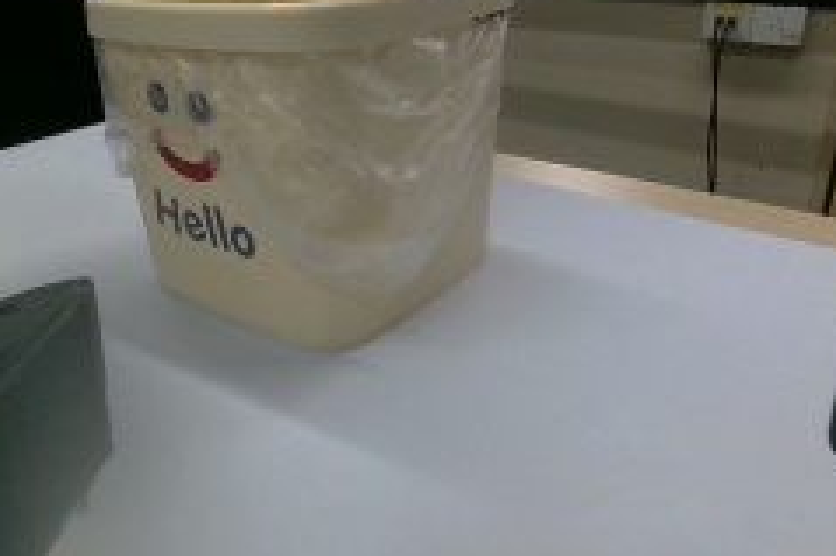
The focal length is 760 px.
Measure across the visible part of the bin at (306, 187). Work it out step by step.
Physical span ≈ 18.1 cm
Edge pixels: (113, 155), (491, 155)
Span in pixels = 491 − 113 = 378 px
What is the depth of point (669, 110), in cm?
153.8
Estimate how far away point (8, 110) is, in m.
0.90
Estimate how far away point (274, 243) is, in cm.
31.7
